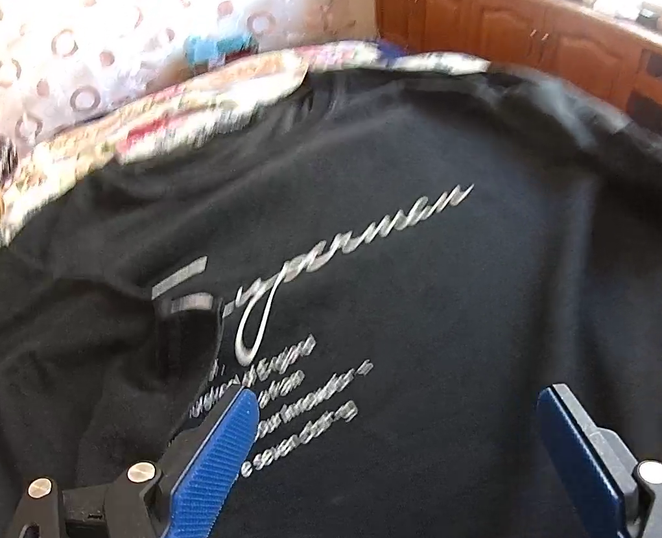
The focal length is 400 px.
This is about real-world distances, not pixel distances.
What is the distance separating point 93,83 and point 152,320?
6.399 feet

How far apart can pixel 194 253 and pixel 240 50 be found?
1.78 m

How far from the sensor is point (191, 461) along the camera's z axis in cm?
7.8

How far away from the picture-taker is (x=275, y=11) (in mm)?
1662

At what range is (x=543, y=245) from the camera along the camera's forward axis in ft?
0.58

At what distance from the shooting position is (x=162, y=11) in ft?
4.77

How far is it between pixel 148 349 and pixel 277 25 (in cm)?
200.1

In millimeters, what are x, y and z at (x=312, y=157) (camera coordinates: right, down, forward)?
(-13, -70, 247)

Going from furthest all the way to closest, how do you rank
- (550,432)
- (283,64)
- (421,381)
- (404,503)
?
(283,64), (421,381), (404,503), (550,432)

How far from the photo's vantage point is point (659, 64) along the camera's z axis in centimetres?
74.0

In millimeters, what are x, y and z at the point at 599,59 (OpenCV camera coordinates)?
(805, -684, 908)

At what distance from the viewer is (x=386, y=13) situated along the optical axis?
5.926 feet

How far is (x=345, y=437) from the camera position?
0.14m

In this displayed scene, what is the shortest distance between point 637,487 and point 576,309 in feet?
0.37

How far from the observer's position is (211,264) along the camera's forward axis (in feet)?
0.66

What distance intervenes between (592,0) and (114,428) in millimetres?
1717

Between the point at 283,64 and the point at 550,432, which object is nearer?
the point at 550,432

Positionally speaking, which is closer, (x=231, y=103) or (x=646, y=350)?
(x=646, y=350)

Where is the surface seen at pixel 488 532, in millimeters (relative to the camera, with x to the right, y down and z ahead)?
(48, 87, 101)

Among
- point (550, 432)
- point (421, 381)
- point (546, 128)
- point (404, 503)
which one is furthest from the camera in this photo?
point (546, 128)

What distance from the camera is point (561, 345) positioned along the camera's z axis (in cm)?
13.9

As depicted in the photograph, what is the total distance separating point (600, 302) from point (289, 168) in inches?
7.46

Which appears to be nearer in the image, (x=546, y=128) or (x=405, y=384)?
(x=405, y=384)
